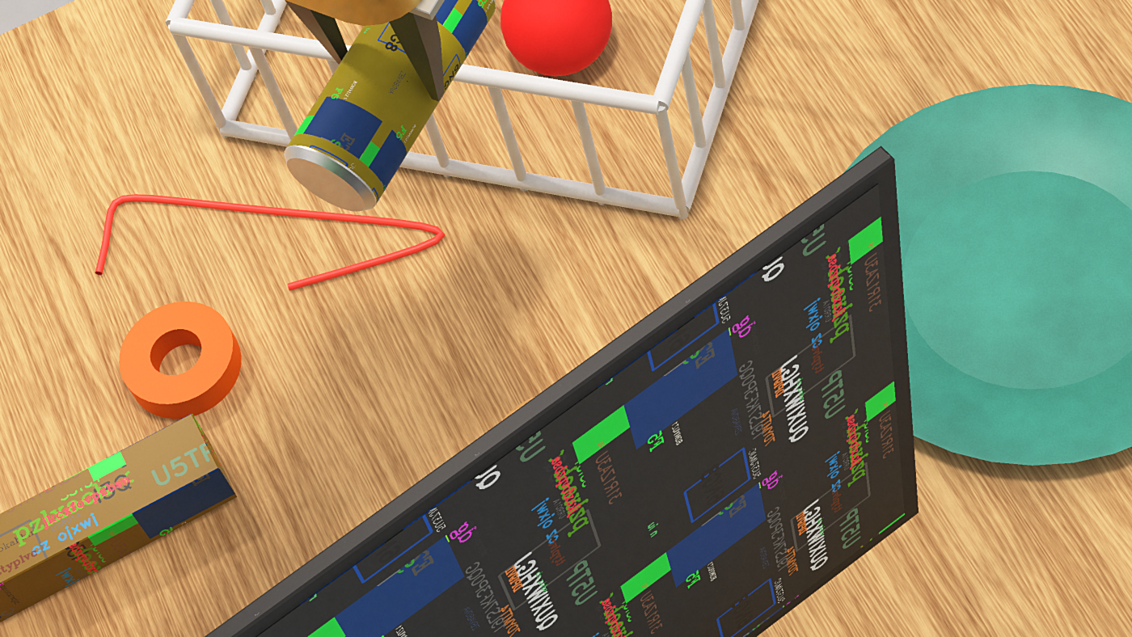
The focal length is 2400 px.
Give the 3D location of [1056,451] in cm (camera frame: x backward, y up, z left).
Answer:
(-132.1, -7.3, -27.0)

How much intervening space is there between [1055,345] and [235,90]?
0.546m

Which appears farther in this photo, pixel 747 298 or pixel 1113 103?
pixel 1113 103

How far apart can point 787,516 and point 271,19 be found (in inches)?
24.63

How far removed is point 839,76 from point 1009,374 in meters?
0.236

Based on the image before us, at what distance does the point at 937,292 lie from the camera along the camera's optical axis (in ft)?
4.581

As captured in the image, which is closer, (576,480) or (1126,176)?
(576,480)

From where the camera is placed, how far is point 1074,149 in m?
1.424

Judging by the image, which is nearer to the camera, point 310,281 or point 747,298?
point 747,298

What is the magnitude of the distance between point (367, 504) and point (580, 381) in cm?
51.8

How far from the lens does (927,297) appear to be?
4.579ft

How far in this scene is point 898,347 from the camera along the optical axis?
1.043 metres

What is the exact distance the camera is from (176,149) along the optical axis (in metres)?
1.540

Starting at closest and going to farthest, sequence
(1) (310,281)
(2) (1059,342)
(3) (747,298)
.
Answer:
(3) (747,298), (2) (1059,342), (1) (310,281)

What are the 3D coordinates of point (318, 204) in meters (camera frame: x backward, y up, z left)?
(-1.501, 0.072, 0.155)

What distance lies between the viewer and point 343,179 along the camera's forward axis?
3.884 ft

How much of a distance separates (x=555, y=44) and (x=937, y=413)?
0.335m

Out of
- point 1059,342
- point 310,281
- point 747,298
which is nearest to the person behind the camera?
point 747,298

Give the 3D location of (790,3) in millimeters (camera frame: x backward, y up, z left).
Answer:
(-1522, 200, -142)

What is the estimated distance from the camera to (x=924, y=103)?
1468 millimetres

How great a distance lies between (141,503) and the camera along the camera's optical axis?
1369 mm

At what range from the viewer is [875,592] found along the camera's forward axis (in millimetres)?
1313

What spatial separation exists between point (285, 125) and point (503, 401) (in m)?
0.237
